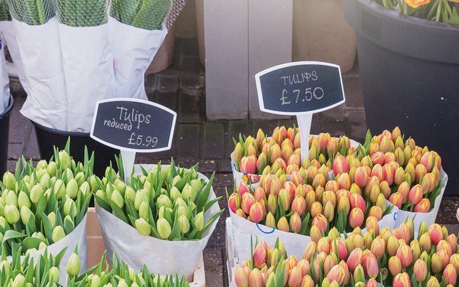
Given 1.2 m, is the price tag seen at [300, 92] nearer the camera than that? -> No
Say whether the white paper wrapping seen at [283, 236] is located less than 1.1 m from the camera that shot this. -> No
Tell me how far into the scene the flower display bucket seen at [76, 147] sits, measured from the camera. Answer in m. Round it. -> The flower display bucket seen at [76, 147] sits about 2.7 m away.
